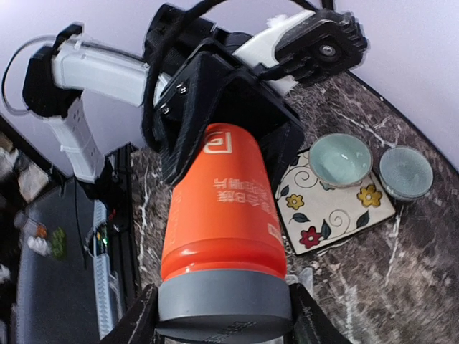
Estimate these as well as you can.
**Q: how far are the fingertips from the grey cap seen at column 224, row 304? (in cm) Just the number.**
2.9

